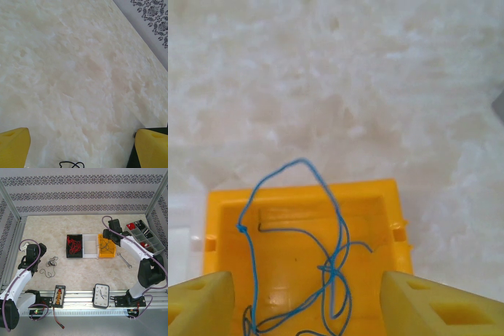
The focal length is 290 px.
forward gap from the gripper tips along the tool axis to the orange bin at [364, 187] (centimetres) = 8.9
the orange bin at [364, 187] sideways correction (centimetres; positive means right) = 3.6
